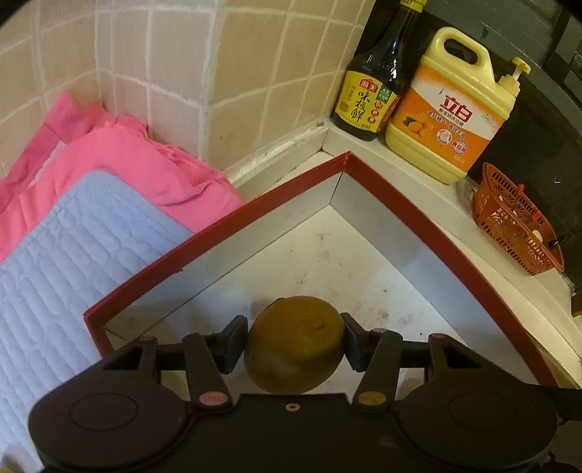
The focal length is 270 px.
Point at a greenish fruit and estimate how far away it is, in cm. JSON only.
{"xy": [295, 346], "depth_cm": 11.8}
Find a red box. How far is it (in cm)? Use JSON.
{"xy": [407, 212], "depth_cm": 19.7}
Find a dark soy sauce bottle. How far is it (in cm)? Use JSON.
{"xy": [371, 91], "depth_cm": 31.0}
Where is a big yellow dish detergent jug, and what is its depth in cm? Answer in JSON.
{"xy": [451, 116], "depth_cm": 28.9}
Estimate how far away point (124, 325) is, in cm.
14.0
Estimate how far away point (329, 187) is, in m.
0.23
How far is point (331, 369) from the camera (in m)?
0.13
